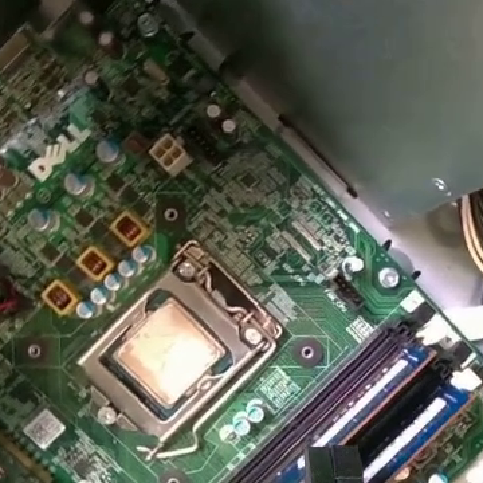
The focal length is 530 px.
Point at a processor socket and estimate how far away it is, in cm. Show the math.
Location: (195, 337)
Opposite edges: (118, 410), (242, 286)
Apparent size = √((242 − 118)² + (410 − 286)²) = 175 px
Physical size ≈ 6.8 cm
Depth = focal length × physical size / apparent size = 530 × 6.8 / 175 = 20.6 cm
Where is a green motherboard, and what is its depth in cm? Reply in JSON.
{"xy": [141, 282], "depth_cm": 20.1}
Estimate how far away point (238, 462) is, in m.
0.211
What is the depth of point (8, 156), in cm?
19.9
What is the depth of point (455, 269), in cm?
21.9
